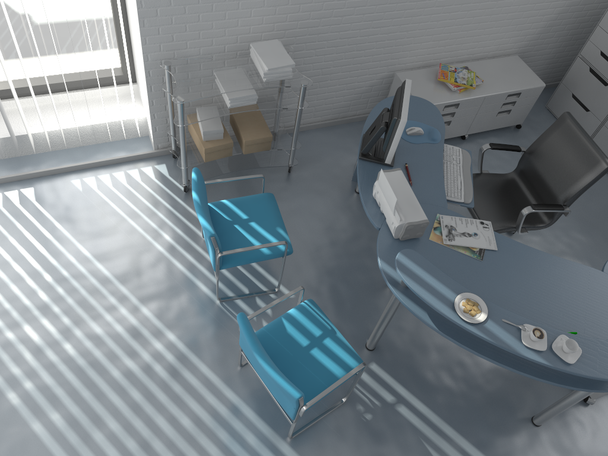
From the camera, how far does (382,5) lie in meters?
3.68

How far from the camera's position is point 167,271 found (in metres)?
3.37

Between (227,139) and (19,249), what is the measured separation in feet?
4.88

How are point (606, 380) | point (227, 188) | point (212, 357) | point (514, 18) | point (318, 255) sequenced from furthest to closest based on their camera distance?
1. point (514, 18)
2. point (227, 188)
3. point (318, 255)
4. point (212, 357)
5. point (606, 380)

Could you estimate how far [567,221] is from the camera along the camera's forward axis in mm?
4129

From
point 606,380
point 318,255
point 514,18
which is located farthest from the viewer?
point 514,18

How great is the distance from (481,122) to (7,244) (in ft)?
12.1

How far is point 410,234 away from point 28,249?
2.37 meters

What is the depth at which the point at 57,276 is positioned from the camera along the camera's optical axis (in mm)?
3241

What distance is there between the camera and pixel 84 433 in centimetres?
273

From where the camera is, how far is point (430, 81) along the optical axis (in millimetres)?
4172

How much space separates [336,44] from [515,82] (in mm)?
1598

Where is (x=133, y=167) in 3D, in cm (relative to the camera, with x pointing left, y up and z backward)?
(124, 44, -385)

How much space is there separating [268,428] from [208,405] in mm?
356

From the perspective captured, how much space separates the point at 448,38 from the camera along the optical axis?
13.7ft

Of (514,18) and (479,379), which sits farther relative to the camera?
(514,18)

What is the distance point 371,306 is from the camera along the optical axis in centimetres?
342

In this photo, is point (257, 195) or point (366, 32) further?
point (366, 32)

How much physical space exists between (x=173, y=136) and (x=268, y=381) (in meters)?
1.93

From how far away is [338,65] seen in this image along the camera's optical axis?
13.0ft

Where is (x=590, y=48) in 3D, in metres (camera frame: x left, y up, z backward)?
(-2.41, 1.51, -4.43)

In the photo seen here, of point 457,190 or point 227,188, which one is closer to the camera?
point 457,190

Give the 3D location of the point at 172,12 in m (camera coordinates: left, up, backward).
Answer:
(0.78, 1.28, -3.13)
